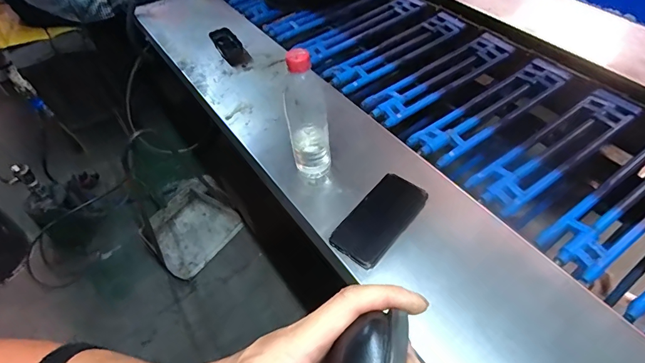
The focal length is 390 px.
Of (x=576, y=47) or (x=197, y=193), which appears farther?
(x=197, y=193)

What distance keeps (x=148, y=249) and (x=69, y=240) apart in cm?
33.7

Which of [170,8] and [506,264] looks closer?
[506,264]

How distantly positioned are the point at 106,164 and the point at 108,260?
1.833ft

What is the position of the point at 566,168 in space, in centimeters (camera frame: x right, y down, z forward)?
(44.4, -2.4, 71.6)

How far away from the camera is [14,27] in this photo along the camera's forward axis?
182.9 centimetres

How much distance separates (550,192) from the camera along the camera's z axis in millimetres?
959

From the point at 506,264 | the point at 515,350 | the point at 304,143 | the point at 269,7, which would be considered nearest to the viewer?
the point at 515,350

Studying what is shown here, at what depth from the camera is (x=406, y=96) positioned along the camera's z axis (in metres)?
0.886

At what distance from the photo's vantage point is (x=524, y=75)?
905 mm

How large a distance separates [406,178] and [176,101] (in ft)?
5.424

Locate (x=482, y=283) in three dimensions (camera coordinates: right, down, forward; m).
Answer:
(0.219, 0.139, 0.540)

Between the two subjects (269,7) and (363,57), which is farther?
(269,7)

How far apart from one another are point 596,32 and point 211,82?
3.210ft

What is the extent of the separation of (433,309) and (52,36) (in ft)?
6.574

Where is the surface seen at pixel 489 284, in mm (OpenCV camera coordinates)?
(228, 141, 537)

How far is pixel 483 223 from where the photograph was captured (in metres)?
0.585

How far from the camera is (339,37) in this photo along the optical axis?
1.079m

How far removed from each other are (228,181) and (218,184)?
62 mm

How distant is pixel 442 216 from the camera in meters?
0.613

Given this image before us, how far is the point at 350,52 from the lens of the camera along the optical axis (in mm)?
1018

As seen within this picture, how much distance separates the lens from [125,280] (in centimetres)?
157.6

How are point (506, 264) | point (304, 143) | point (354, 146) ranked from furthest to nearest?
1. point (354, 146)
2. point (304, 143)
3. point (506, 264)
